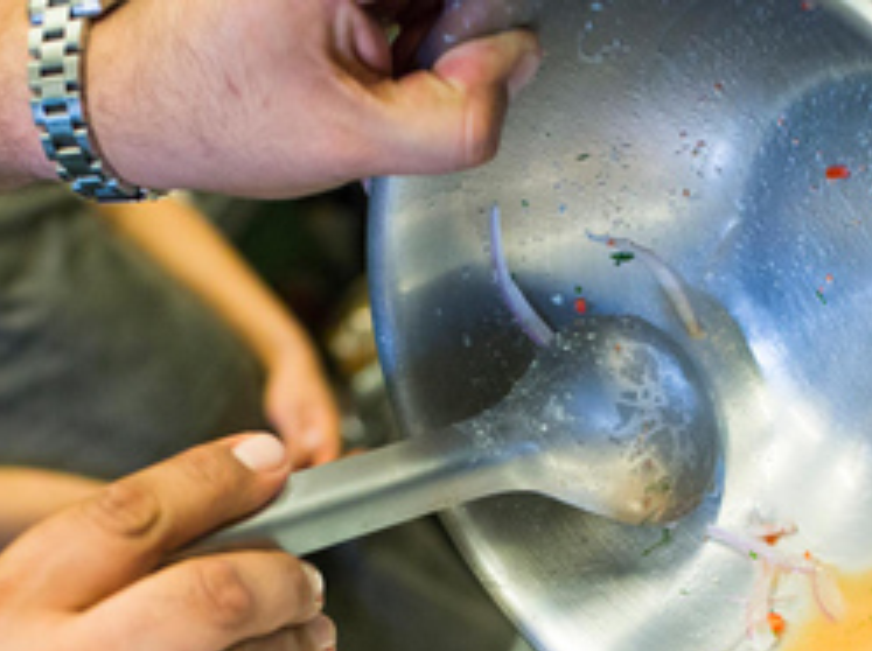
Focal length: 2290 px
Operator: open gripper how much for the spoon handle at pixel x=376, y=491? Tell me briefly.
Robot: The real-world width of the spoon handle at pixel x=376, y=491 is close to 22 mm.
Operator: At what distance from the camera does the spoon handle at pixel x=376, y=491 appear? Tell me briefly.
Robot: The distance from the camera to the spoon handle at pixel x=376, y=491 is 657 mm.
Operator: Tell me the distance from the viewpoint to the metal spoon at pixel x=530, y=442. Tell me briefly.
Robot: From the viewpoint of this photo, the metal spoon at pixel x=530, y=442 is 701 mm away.
